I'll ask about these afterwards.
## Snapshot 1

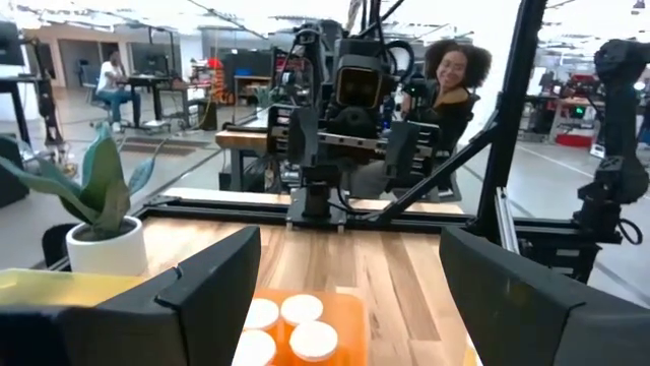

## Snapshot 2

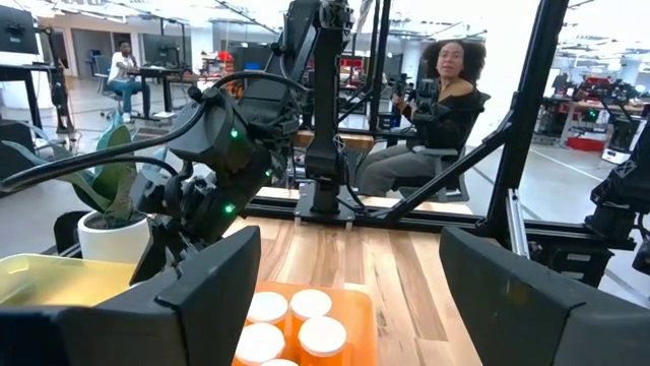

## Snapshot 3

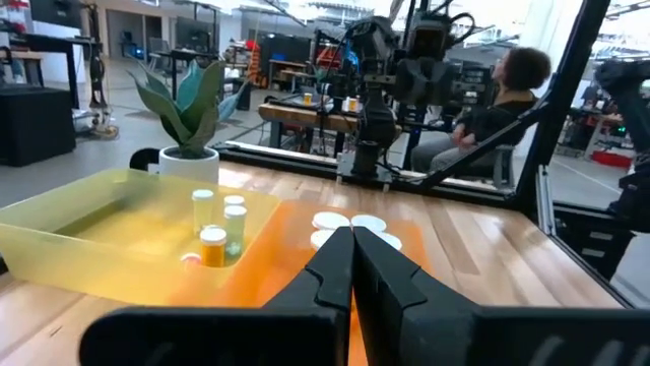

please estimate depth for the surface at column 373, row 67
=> approx. 0.63 metres
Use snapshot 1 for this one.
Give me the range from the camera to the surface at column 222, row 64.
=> approx. 4.80 metres
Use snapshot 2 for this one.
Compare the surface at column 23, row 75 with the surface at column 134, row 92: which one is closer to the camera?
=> the surface at column 23, row 75
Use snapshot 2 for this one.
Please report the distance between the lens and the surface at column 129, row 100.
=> approx. 4.72 metres
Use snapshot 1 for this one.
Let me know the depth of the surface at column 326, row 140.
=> approx. 0.36 metres
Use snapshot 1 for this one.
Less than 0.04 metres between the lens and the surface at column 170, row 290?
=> no
